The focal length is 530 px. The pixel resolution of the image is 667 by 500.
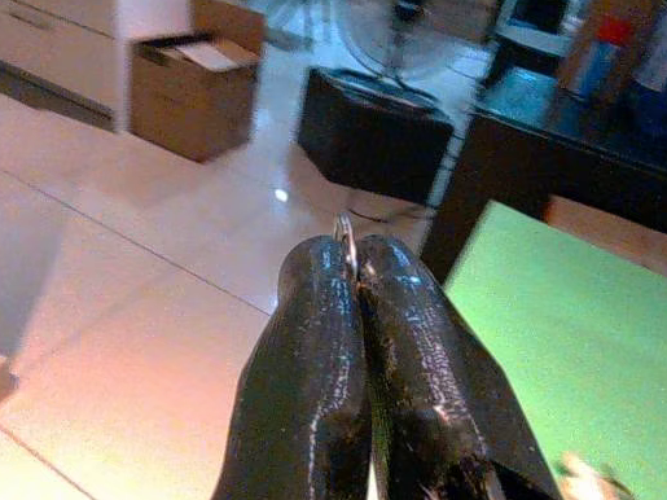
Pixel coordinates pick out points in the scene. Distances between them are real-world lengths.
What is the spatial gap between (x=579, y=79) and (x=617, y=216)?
0.414m

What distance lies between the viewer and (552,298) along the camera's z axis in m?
0.534

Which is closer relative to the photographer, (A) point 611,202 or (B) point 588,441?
(B) point 588,441

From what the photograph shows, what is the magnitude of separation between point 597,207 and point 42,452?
104.3cm

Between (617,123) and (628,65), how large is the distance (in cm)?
18.1

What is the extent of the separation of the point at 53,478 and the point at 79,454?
1.93 inches

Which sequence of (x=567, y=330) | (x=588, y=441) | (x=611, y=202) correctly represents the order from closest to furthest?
1. (x=588, y=441)
2. (x=567, y=330)
3. (x=611, y=202)

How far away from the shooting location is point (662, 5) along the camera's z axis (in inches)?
41.60

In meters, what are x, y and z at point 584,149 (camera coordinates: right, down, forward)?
(0.442, -0.177, 0.935)

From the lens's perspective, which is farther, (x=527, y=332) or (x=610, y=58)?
(x=610, y=58)

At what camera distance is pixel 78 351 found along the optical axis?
0.983 m

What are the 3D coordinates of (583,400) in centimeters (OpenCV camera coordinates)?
(19.8, 12.0, 42.9)

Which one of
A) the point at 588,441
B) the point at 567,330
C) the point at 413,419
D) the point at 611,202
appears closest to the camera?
the point at 413,419

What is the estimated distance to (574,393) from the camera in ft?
1.423

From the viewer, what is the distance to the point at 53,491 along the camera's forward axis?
807 mm

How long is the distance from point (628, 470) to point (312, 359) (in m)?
0.410

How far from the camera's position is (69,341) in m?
0.995

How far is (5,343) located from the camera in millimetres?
963

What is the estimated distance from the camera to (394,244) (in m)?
0.089

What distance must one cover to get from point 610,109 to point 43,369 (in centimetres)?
125.9

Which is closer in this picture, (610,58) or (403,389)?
(403,389)

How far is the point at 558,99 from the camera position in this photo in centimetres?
113.9

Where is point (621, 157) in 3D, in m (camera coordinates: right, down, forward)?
(0.498, -0.161, 0.923)
